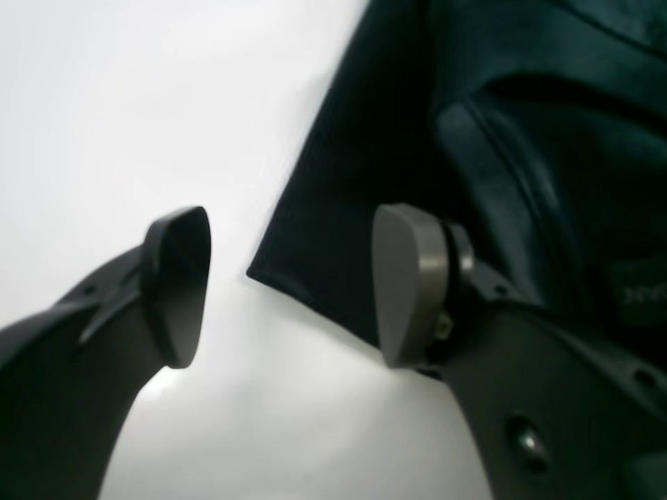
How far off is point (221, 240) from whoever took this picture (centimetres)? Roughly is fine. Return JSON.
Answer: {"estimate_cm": 19}
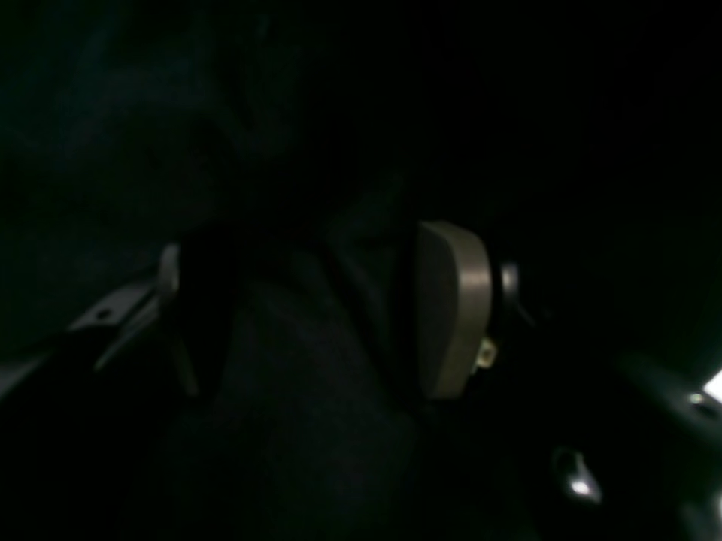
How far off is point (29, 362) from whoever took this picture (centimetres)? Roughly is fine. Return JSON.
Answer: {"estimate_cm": 6}
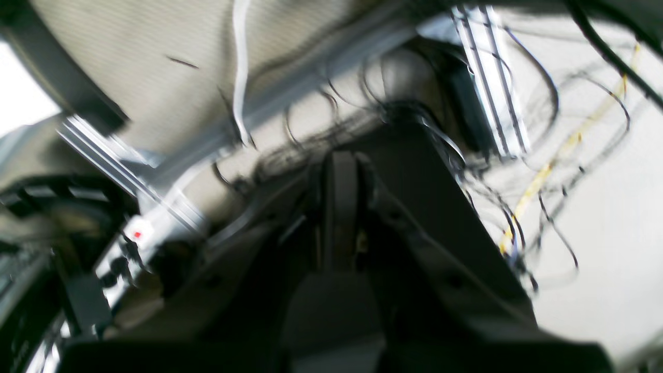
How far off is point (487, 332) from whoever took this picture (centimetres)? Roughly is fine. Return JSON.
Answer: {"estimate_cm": 5}
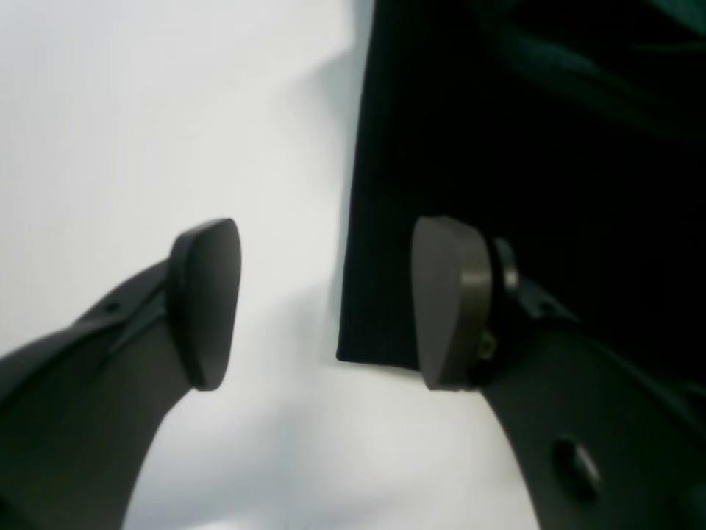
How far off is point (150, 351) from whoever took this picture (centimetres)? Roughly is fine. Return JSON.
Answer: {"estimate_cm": 8}
